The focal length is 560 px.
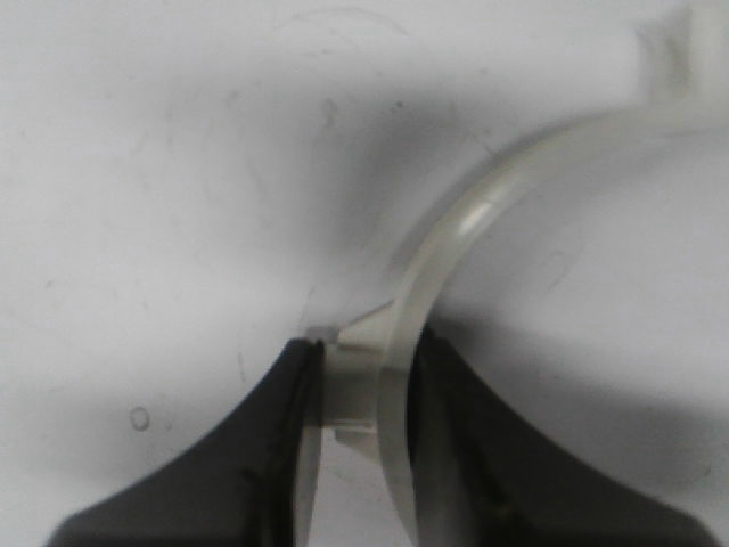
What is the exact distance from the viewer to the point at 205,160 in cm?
12.1

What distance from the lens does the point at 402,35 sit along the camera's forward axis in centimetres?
11.7

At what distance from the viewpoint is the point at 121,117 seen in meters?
0.121

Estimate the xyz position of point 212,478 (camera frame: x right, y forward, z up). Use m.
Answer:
(-0.019, 0.068, -0.028)

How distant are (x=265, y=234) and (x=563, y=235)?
2.52 inches

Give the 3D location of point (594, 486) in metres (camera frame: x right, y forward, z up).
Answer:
(0.028, 0.068, -0.029)

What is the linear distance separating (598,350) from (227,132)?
0.093 meters

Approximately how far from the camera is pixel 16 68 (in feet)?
0.396

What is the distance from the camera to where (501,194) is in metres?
0.114

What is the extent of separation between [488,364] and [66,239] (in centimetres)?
9.7

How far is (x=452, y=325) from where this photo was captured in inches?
4.83

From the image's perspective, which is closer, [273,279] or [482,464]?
[482,464]

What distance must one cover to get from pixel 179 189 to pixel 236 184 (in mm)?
13

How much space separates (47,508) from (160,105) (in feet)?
0.319

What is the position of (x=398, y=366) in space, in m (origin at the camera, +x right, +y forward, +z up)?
(0.007, 0.117, -0.025)

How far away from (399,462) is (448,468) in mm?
38

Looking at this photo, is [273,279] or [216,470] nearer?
[216,470]

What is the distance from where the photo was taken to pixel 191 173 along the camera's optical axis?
0.121 m

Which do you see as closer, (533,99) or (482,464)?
(482,464)

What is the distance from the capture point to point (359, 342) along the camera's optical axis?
122mm

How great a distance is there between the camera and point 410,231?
12.1 centimetres
